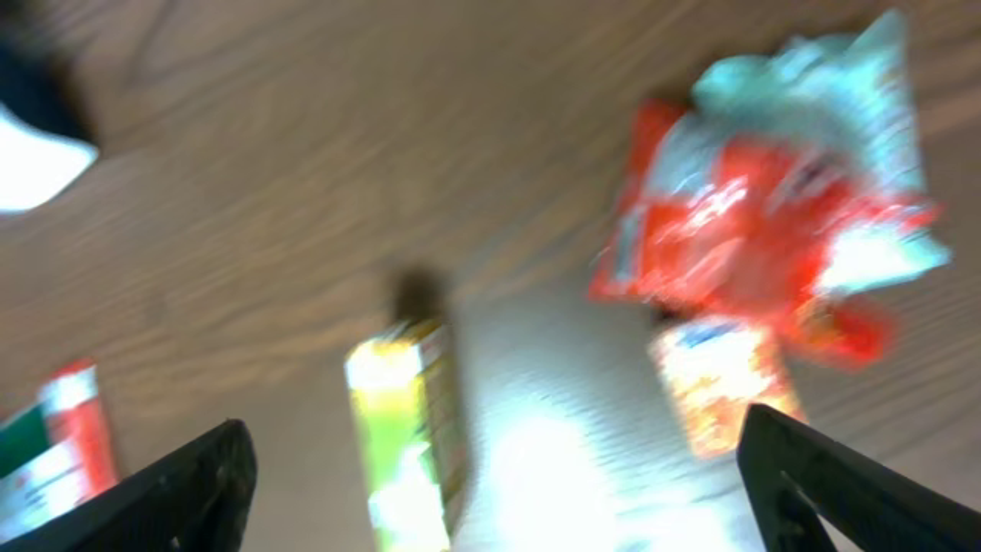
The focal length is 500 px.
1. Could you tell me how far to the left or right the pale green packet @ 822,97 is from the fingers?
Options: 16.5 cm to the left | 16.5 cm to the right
16.5 cm to the right
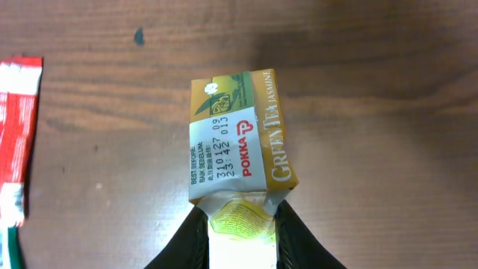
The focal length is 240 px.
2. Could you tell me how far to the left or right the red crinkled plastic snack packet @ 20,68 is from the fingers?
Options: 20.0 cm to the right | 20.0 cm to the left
20.0 cm to the left
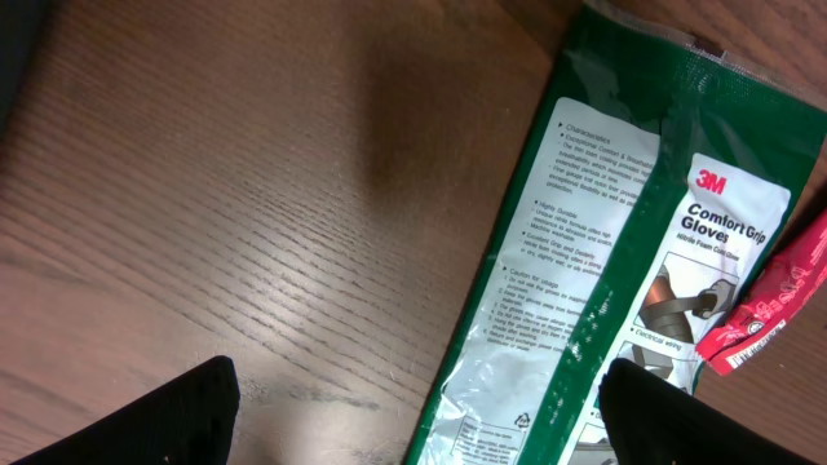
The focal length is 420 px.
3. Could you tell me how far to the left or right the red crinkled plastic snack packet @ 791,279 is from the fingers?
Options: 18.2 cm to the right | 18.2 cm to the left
18.2 cm to the right
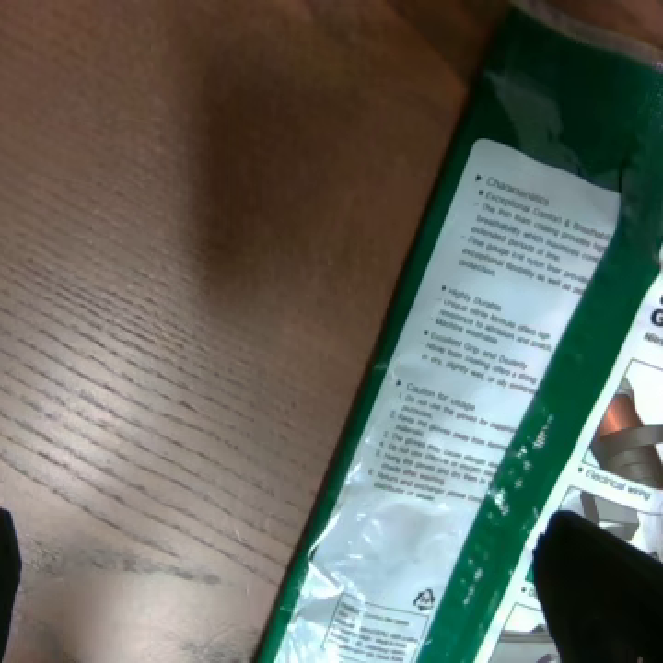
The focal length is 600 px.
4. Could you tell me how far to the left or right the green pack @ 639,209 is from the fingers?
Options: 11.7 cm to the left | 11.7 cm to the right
11.7 cm to the right
